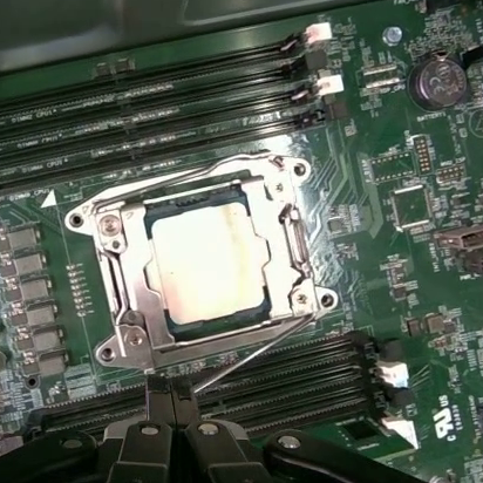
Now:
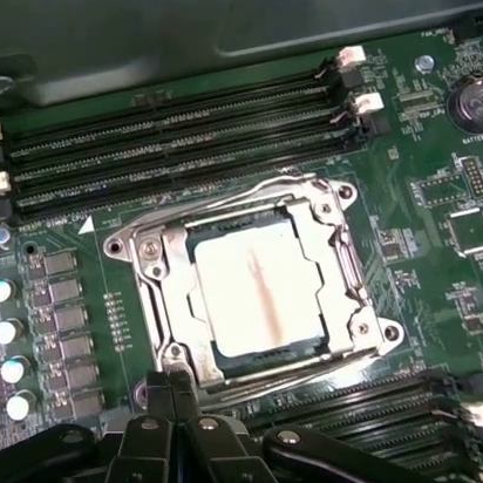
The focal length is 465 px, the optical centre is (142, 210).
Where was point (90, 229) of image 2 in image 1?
[52, 203]
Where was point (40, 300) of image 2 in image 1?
[6, 271]
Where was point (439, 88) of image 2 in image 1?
[403, 62]
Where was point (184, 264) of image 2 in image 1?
[142, 239]
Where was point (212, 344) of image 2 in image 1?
[165, 312]
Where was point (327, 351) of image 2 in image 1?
[268, 318]
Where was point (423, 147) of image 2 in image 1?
[379, 123]
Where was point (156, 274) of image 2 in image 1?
[115, 248]
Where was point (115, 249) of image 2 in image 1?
[77, 222]
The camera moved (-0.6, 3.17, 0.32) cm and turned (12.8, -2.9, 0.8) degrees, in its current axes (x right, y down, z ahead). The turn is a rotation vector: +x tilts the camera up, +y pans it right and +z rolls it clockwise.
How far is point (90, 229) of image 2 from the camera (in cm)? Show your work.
Same point in image 1: (52, 203)
Lens distortion: small
Corrected for the turn = (52, 203) rotated by (-12.8, 2.9, -0.8) degrees = (75, 309)
Parallax in y = 309 - 229 = 80 px
Pixels from centre = 309 - 210 = 99 px
Depth = (focal length * move down - pixels from centre * move ahead) / parallax = (465 * 3.17 - 99 * 0.32) / 80 = (1474.05 - 31.68) / 80 = 1442.37 / 80 = 18.0 cm
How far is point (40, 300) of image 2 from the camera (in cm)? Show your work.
Same point in image 1: (6, 271)
Lens distortion: small
Corrected for the turn = (6, 271) rotated by (-12.8, 2.9, -0.8) degrees = (26, 382)
Parallax in y = 382 - 300 = 82 px
Pixels from centre = 382 - 210 = 172 px
Depth = (focal length * move down - pixels from centre * move ahead) / parallax = (465 * 3.17 - 172 * 0.32) / 82 = (1474.05 - 55.04) / 82 = 1419.01 / 82 = 17.3 cm
